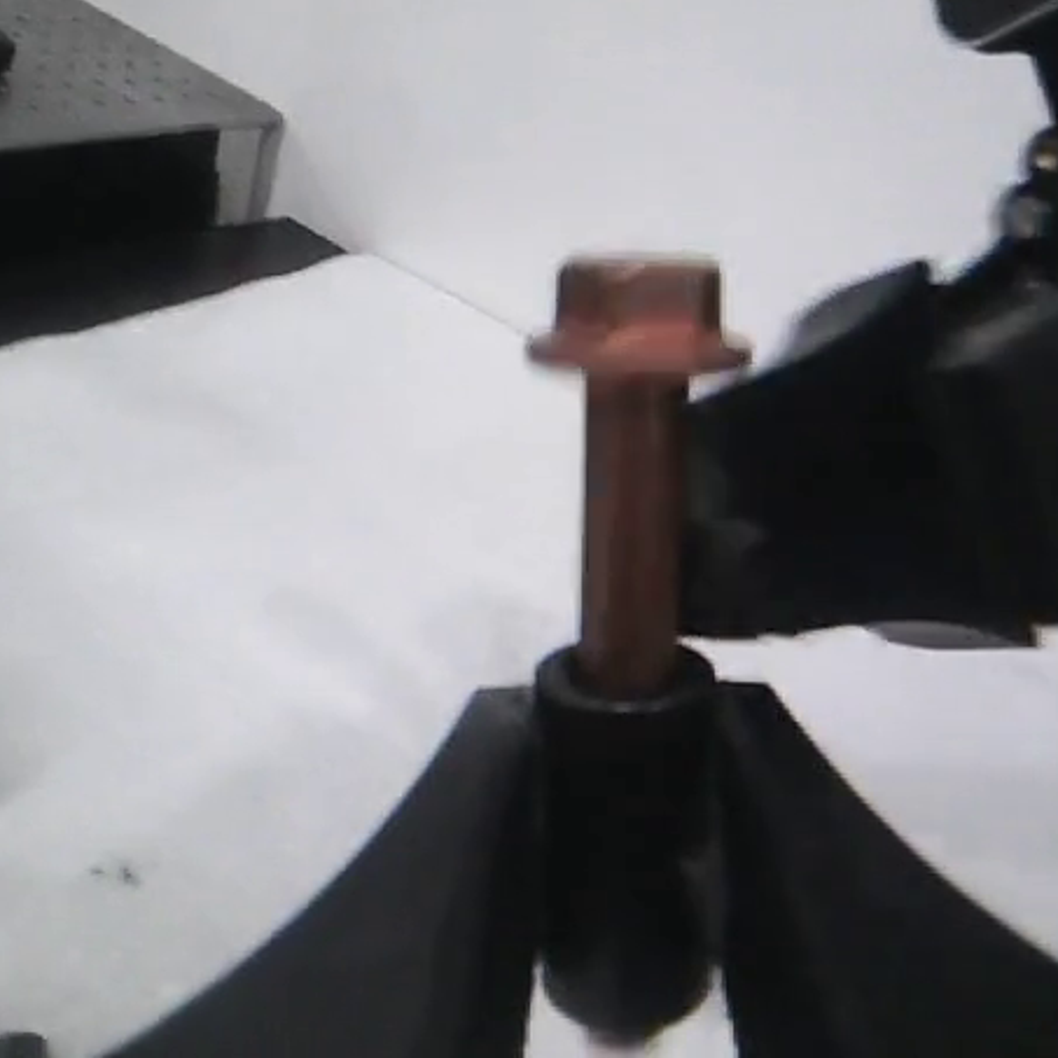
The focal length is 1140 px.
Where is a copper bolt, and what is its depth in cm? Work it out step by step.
Location: (631, 475)
Endpoints: (624, 258), (678, 621)
Size in the image = sqrt((678 - 624)^2 + (621 - 258)^2) = 367 px
True size: about 3.5 cm
Depth = focal length * true size / size in the image = 1140 * 3.5 / 367 = 10.9 cm
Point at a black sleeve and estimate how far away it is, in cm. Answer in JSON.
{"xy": [622, 837], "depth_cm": 10.4}
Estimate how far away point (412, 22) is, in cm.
76.1
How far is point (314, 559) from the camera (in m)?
0.559
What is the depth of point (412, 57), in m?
0.771
